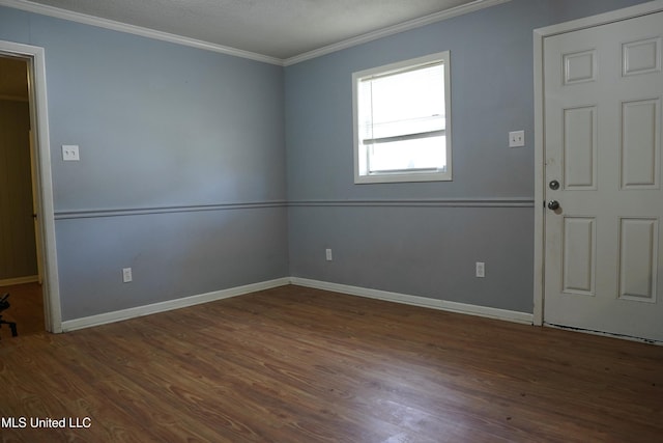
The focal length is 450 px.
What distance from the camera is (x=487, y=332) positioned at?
306 centimetres

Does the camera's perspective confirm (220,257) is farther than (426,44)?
Yes

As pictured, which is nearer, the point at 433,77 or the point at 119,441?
the point at 119,441

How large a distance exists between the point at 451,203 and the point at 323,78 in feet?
6.09

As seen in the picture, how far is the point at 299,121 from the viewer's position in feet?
15.4

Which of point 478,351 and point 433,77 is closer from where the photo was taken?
point 478,351

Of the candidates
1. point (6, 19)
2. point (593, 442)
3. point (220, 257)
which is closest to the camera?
point (593, 442)

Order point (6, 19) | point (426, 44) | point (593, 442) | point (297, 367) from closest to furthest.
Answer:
point (593, 442)
point (297, 367)
point (6, 19)
point (426, 44)

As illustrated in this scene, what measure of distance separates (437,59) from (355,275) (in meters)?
2.05

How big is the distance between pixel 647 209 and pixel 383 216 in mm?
1967

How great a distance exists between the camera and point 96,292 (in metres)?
3.50

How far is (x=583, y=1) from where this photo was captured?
2867 millimetres

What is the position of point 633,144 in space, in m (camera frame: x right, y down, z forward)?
(1.85, -0.47, 2.74)

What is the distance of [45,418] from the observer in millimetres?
2018

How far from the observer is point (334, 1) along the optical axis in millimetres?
3240

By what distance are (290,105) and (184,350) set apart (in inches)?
113

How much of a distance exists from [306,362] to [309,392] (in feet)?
1.34

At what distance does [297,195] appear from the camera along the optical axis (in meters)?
4.79

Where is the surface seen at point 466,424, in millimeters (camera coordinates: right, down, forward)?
(566, 850, 1873)

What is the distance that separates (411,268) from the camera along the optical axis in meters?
3.87

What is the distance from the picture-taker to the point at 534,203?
3.15 metres

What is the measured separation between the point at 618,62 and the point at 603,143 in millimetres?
494

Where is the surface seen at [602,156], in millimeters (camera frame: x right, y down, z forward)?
(1731, -417, 2857)
